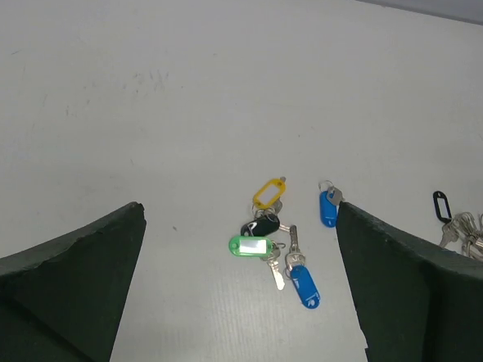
**Question:** Can you tell how far the silver key near (272, 261) is from the camera?
(A) 6.5 inches
(B) 1.4 inches
(C) 3.0 inches
(D) 14.2 inches
**Answer:** (D)

**Question:** how far to the green-capped key near (243, 246) from the fingertips
(A) 4.3 inches
(B) 8.5 inches
(C) 1.1 inches
(D) 2.2 inches
**Answer:** (B)

**Question:** How far to the left or right of where the gripper is pointing is the silver key near (272, 261)?
(A) right 1.3 inches
(B) left 1.3 inches
**Answer:** (A)

